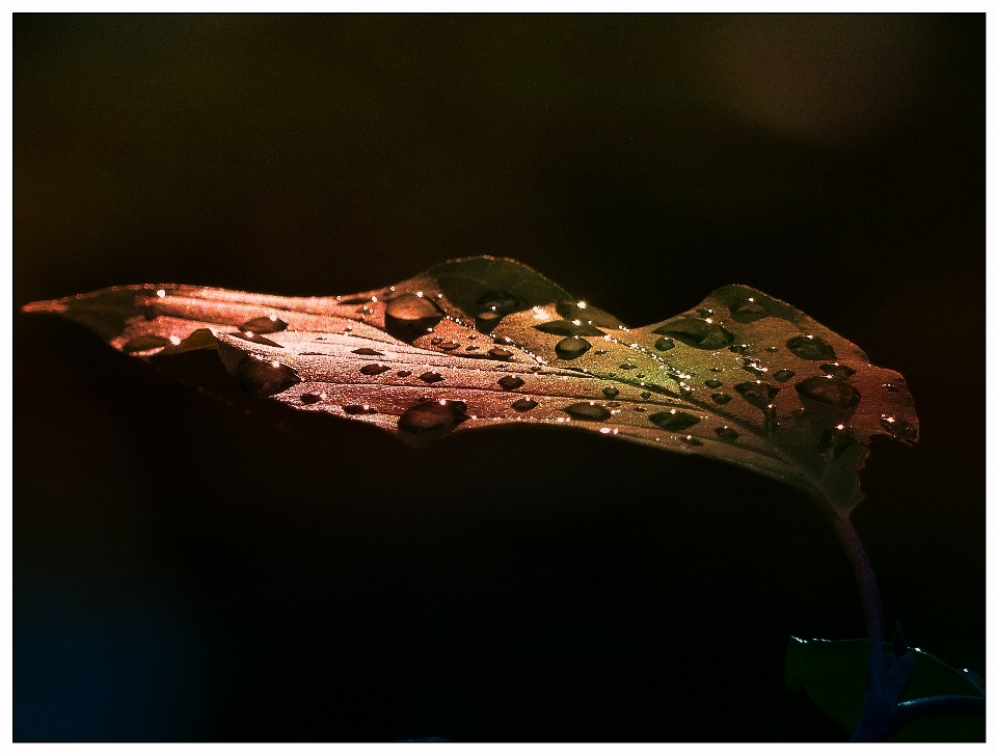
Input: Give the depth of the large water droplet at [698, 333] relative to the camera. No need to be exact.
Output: About 3 inches.
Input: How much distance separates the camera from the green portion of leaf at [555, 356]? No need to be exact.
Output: The depth is 3 inches.
